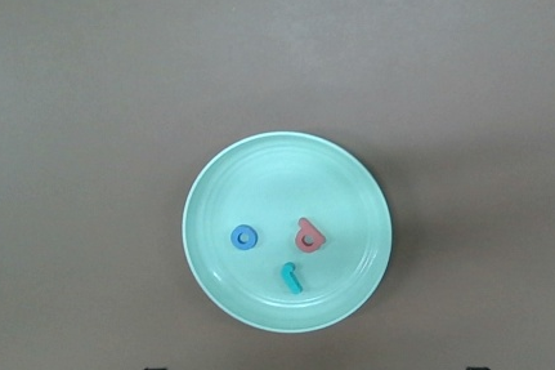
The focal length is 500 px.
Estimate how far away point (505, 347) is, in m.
0.517
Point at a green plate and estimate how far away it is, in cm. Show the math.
Position in the image: (271, 181)
Opposite edges: (213, 158), (360, 305)
Size in the image = √((360 − 213)² + (305 − 158)²) = 208 px
True size ≈ 19.7 cm
Distance from the camera = focal length × true size ÷ size in the image = 500 × 19.7 ÷ 208 = 47.4 cm
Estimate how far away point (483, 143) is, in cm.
47.3
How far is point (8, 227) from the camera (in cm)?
49.8
